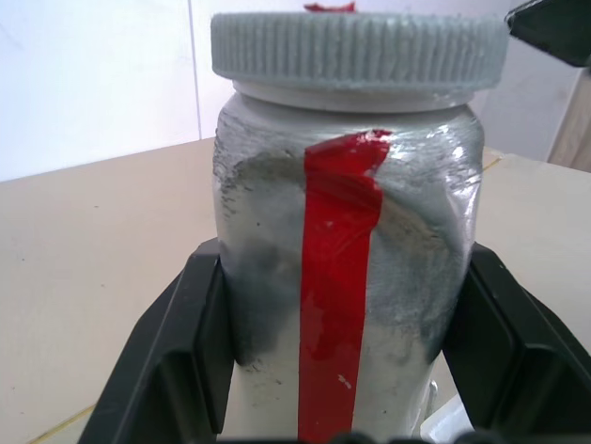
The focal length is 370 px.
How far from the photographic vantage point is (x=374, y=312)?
0.063m

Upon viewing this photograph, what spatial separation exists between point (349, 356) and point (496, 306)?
0.027 meters

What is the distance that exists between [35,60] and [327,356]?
52.8cm

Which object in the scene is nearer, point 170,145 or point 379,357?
point 379,357

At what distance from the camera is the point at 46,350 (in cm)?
21.7

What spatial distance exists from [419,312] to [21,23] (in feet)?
1.761

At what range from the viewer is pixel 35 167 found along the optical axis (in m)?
0.466

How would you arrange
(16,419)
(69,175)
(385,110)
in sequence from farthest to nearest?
(69,175)
(16,419)
(385,110)

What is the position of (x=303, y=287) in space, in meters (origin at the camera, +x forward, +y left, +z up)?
(0.062, -0.001, -0.011)

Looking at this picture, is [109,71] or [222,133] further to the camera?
[109,71]

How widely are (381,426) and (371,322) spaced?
1.22 inches

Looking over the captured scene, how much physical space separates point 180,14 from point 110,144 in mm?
213

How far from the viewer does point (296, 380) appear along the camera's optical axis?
0.237 ft

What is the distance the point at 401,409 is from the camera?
7.9cm

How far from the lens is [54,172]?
0.452 meters

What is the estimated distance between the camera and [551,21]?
0.120 meters

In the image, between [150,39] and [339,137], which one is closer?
[339,137]

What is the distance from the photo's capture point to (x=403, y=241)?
0.194 ft

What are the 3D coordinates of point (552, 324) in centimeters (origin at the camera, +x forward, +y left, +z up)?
(6.1, -4.3, -1.7)

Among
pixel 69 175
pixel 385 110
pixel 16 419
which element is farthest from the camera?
pixel 69 175

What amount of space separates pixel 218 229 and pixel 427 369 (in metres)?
0.052

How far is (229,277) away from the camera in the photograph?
0.233 feet

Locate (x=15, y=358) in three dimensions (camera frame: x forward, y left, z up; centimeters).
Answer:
(21.1, 16.2, -7.9)
